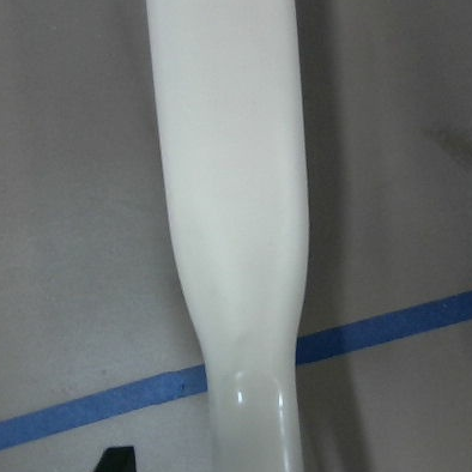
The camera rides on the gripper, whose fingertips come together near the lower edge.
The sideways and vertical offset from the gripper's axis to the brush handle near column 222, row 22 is 21 mm left and 119 mm up.
